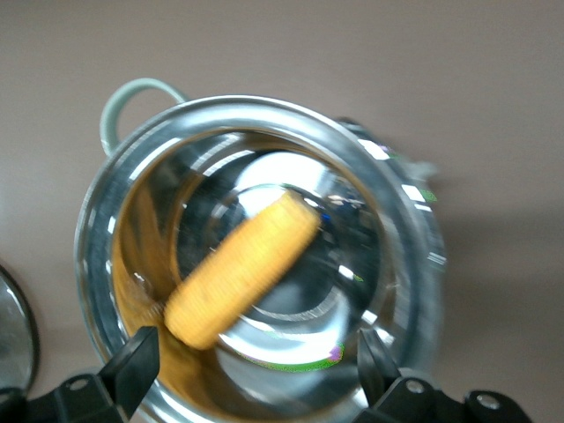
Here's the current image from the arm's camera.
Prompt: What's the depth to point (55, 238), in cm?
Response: Somewhere near 42.0 centimeters.

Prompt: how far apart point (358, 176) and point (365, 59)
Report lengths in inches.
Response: Looks like 7.0 inches.

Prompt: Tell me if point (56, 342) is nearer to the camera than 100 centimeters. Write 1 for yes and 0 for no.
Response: 1

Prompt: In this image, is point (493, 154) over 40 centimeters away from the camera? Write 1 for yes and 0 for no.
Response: 0

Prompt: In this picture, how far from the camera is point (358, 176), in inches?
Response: 7.1 inches or so.

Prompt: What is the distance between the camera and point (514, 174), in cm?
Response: I'd estimate 28.3 centimeters.

